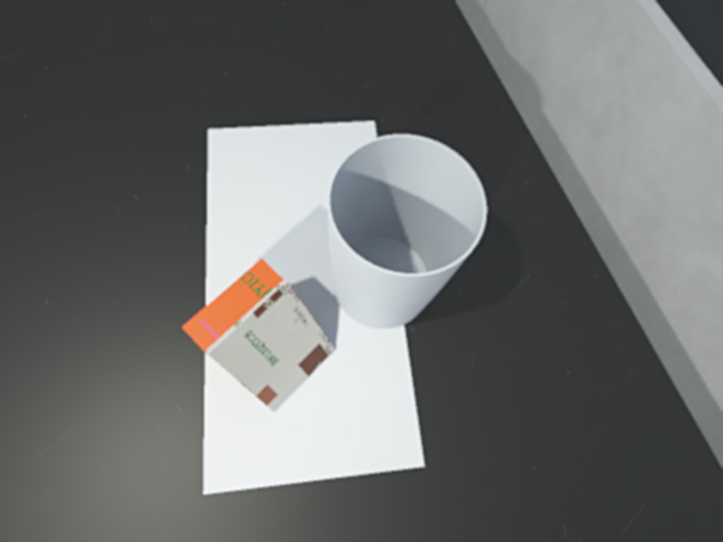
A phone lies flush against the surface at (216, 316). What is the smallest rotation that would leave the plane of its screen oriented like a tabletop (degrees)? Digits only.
0
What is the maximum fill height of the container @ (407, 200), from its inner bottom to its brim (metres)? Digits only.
0.175
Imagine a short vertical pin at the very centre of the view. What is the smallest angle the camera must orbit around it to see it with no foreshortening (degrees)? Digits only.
70
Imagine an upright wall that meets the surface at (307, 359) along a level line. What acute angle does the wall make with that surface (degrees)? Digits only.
30
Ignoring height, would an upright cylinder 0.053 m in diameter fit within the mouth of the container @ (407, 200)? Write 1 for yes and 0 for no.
1
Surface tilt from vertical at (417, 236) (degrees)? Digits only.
2
